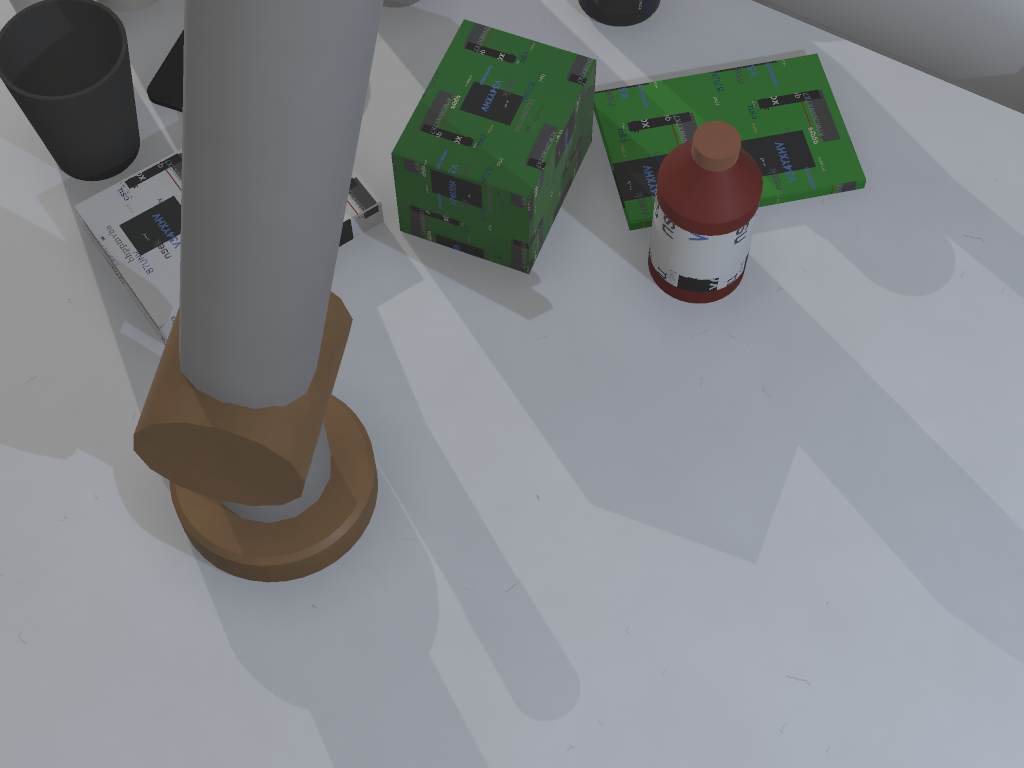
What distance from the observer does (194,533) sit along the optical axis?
1017 mm

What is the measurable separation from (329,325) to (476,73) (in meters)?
0.269

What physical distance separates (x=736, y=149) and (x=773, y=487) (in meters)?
0.220

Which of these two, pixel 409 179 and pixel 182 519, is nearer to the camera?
pixel 182 519

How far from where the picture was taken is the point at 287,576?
1.027m

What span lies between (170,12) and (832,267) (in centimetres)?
54.2

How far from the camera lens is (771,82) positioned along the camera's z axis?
1.215 metres

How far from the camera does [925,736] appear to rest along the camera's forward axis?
98.6 centimetres

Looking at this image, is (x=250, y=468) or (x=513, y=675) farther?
(x=513, y=675)

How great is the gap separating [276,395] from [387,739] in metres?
0.241

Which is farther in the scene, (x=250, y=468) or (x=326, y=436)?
(x=326, y=436)

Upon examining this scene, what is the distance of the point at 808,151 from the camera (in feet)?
3.886

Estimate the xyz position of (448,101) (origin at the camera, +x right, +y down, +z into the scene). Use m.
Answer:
(-0.043, -0.190, 1.104)

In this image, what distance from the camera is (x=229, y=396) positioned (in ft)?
2.859

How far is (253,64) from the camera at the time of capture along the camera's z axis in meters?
0.617

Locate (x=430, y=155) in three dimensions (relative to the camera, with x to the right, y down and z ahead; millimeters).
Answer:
(-54, -151, 1082)

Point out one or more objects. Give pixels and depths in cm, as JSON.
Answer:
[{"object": "cup", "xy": [70, 64], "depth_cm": 117.3}, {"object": "box", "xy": [494, 145], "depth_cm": 108.6}]

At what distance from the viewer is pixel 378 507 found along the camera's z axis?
1.061 m
